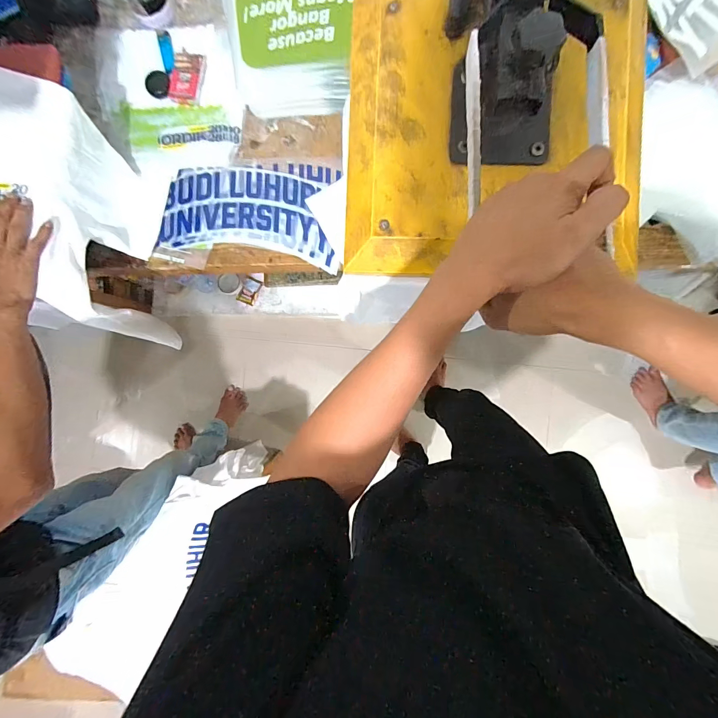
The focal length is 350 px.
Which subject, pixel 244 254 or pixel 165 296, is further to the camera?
pixel 165 296

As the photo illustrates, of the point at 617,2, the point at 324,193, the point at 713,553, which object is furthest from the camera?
the point at 713,553

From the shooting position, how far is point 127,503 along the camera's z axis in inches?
31.15

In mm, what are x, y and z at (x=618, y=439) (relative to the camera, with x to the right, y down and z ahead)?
(997, 308, 1359)

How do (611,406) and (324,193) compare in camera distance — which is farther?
(611,406)

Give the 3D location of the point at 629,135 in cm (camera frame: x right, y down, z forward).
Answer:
(34.0, -28.1, 44.5)

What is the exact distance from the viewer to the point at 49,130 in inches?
21.04

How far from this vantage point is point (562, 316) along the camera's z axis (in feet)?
0.96

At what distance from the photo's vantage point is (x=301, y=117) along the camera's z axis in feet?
2.13

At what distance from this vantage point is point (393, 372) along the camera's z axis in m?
0.30

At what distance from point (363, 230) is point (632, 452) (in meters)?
1.49

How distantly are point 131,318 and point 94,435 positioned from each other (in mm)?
1161

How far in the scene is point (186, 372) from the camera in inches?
55.97

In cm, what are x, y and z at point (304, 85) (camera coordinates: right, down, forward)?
(-9.1, -46.0, 59.4)

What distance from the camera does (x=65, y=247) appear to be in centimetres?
54.6

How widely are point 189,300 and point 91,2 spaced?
83.5 centimetres

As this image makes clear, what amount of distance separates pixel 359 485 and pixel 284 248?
472 millimetres

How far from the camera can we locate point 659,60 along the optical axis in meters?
0.59

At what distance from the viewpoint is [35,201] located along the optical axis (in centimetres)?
53.5

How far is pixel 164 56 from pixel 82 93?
7.33 inches

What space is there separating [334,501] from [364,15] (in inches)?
23.16

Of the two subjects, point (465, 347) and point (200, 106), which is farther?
point (465, 347)

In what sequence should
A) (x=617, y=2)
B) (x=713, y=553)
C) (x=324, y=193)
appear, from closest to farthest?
1. (x=617, y=2)
2. (x=324, y=193)
3. (x=713, y=553)
